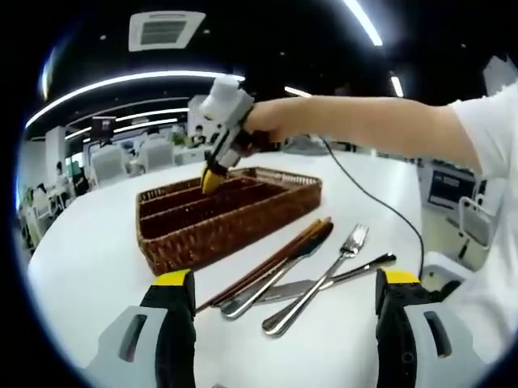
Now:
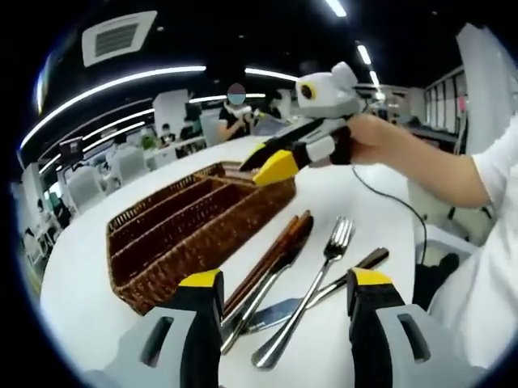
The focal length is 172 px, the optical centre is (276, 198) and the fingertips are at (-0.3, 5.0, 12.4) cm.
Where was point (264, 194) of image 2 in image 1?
[295, 196]
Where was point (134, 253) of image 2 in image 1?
[164, 221]
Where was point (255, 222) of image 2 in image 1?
[282, 218]
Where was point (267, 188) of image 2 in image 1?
[299, 191]
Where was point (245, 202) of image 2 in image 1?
[279, 198]
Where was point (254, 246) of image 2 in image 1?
[278, 237]
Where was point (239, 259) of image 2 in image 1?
[263, 244]
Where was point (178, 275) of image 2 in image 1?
[206, 245]
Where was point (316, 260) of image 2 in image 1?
[332, 255]
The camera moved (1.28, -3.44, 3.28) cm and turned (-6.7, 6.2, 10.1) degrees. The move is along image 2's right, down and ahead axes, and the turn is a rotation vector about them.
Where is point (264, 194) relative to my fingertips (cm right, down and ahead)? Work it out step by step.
Match in image 1: (295, 196)
Lens distortion: small
With the camera's turn undone = (295, 196) rotated by (6.7, -6.2, -10.1) degrees = (274, 174)
Disparity in y = 174 - 194 = -20 px
Pixels from centre = 174 - 198 = -24 px
Depth = (focal length × move down - pixels from centre × move ahead) / disparity = (172 × (-3.44) - (-24) × 3.28) / (-20) = (-591.68 - (-78.72)) / (-20) = -512.96 / (-20) = 25.6 cm
Right of the camera ≈ -1.9 cm
Down from the camera ≈ -0.7 cm
From the fingertips = (right, down, depth) - fingertips = (-1.9, -0.7, 25.6) - (-0.3, 5.0, 12.4) = (-1.6, -5.7, 13.2) cm
If I closed now, would that point be between the fingertips? no
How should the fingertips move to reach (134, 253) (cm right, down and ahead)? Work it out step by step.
Match in image 1: (164, 221)
Lens distortion: too large to triangulate
Depth by eye ≈ 16.8 cm
Right of the camera ≈ -19.8 cm
Down from the camera ≈ 7.6 cm
From the fingertips = (right, down, depth) - fingertips = (-19.8, 7.6, 16.8) - (-0.3, 5.0, 12.4) = (-19.5, 2.6, 4.4) cm
If I closed now, would that point be between the fingertips? no
